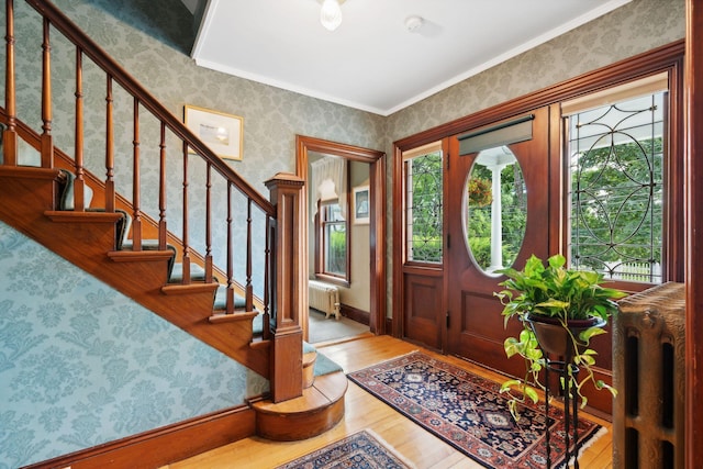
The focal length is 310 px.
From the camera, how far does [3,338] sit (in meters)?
1.31

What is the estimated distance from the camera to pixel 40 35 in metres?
2.08

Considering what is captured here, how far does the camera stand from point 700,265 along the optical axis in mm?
518

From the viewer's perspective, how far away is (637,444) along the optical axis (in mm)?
1025

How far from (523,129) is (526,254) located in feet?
3.23

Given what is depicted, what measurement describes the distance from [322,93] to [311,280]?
3.01 meters

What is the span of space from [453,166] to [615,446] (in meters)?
2.38

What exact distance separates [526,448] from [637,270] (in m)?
1.27

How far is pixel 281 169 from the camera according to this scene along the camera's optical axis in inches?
120

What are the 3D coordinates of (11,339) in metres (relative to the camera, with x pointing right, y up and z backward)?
(-1.44, -0.45, -1.33)

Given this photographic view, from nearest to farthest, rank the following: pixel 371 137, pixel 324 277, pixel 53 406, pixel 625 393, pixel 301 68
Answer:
pixel 625 393
pixel 53 406
pixel 301 68
pixel 371 137
pixel 324 277

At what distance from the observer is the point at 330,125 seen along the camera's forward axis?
3.35 m

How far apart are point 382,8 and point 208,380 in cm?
250

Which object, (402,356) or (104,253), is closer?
(104,253)

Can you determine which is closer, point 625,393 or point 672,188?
point 625,393

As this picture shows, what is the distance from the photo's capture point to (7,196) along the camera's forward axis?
4.26ft

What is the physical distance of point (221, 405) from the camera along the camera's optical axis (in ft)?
5.77

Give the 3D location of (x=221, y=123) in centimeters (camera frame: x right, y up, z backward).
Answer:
(-113, 96, -272)

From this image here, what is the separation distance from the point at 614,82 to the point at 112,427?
11.3 feet

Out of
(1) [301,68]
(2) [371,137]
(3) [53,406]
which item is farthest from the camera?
(2) [371,137]

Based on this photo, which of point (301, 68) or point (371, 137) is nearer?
point (301, 68)

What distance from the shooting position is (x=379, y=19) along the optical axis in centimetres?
216

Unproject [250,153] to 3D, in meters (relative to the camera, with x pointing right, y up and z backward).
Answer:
(-0.92, 0.74, -2.88)
